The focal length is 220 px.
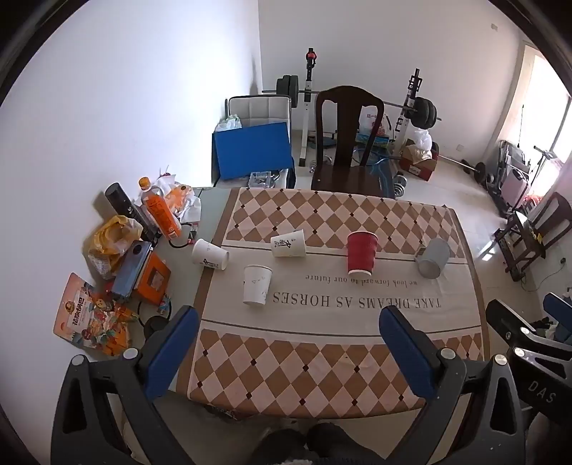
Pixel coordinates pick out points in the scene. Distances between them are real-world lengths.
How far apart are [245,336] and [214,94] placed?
1.21 meters

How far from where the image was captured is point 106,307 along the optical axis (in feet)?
1.36

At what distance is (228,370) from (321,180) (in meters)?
1.14

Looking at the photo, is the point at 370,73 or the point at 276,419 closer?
the point at 276,419

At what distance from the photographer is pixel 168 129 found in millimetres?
677

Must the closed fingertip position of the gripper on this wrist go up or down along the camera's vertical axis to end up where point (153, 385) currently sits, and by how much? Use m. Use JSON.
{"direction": "down", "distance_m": 0.023}

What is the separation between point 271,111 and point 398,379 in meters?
1.44

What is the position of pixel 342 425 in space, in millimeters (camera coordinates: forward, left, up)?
(817, -286, -948)

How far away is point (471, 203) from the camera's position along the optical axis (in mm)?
1795

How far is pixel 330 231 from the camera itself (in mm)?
662

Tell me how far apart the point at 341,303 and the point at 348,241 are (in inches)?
6.61

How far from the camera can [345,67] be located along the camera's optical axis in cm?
159.0

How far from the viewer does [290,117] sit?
1.22 meters

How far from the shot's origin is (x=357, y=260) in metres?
0.54

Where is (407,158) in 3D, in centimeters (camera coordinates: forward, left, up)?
(191.4, -124.5, 86.8)

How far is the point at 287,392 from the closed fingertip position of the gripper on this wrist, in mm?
412

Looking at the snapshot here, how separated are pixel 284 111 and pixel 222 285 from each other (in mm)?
1123

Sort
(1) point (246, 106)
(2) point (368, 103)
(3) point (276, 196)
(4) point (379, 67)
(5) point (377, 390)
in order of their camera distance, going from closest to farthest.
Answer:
(5) point (377, 390)
(3) point (276, 196)
(2) point (368, 103)
(1) point (246, 106)
(4) point (379, 67)

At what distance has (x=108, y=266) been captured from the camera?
0.45m

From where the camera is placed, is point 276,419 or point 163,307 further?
point 276,419

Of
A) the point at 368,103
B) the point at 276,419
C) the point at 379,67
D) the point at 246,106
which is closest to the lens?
the point at 276,419

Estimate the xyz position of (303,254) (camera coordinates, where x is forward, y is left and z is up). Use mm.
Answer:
(576, -42, -30)

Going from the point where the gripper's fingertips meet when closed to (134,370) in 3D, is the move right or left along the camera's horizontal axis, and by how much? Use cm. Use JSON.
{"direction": "left", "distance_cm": 5.9}

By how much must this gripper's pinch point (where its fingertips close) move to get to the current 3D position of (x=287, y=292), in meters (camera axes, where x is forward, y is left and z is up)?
(0.423, -0.001, -0.093)

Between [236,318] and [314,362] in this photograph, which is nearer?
[314,362]

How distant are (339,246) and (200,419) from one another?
0.79 meters

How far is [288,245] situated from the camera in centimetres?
56.8
